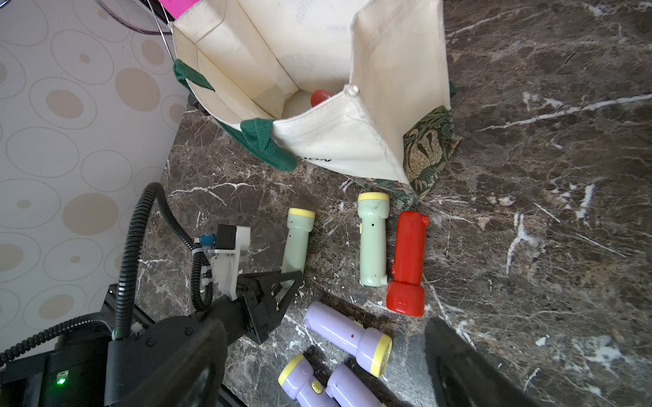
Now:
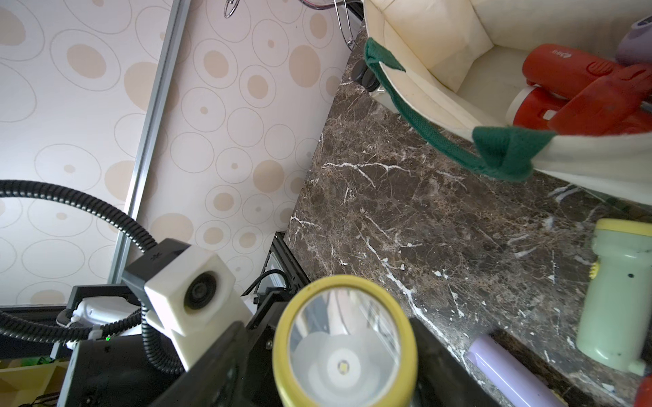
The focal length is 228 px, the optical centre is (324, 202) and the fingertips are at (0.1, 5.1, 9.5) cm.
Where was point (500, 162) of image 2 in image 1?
[257, 143]
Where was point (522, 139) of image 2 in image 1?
[259, 124]
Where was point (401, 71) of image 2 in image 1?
[210, 90]
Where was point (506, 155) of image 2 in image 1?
[257, 137]
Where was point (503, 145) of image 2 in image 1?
[253, 130]
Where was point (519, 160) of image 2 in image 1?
[264, 140]
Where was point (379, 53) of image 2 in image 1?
[186, 72]
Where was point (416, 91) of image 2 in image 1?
[219, 105]
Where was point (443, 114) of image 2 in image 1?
[237, 120]
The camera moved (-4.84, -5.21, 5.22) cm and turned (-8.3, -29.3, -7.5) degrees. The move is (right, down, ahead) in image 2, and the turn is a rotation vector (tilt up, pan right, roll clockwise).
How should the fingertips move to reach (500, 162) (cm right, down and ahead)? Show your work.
Match in image 1: (257, 143)
Lens distortion: small
Corrected for the turn = (257, 143) rotated by (8.3, 29.3, 7.5) degrees = (387, 105)
Parallax in x = 387 − 500 = -113 px
Pixels from centre = 387 − 324 = 63 px
Depth = (focal length × move right − pixels from centre × move ahead) ÷ parallax = (228 × (-4.84) − 63 × 5.22) ÷ (-113) = (-1103.52 − 328.86) ÷ (-113) = -1432.38 ÷ (-113) = 12.7 cm
Right of the camera = (x − centre x) × depth ÷ focal length = (500 − 324) × 12.7 ÷ 228 = 9.8 cm
Down from the camera = (y − centre y) × depth ÷ focal length = (162 − 202) × 12.7 ÷ 228 = -2.2 cm
From the fingertips = (right, down, depth) − fingertips = (9.8, -2.2, 12.7) − (0.1, 5.1, 9.5) = (9.7, -7.3, 3.2) cm
If I closed now, would that point be between the fingertips? no
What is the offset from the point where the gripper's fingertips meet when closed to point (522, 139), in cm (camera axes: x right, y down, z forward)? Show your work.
Match in image 1: (259, 124)
Lens distortion: small
Corrected for the turn = (259, 124) rotated by (8.3, 29.3, 7.5) degrees = (392, 84)
Parallax in x = 392 − 522 = -130 px
Pixels from centre = 392 − 324 = 68 px
Depth = (focal length × move right − pixels from centre × move ahead) ÷ parallax = (228 × (-4.84) − 68 × 5.22) ÷ (-130) = (-1103.52 − 354.96) ÷ (-130) = -1458.48 ÷ (-130) = 11.2 cm
Right of the camera ≈ 9.7 cm
Down from the camera ≈ -2.8 cm
From the fingertips = (right, down, depth) − fingertips = (9.7, -2.8, 11.2) − (0.1, 5.1, 9.5) = (9.6, -7.9, 1.7) cm
If I closed now, would that point be between the fingertips? no
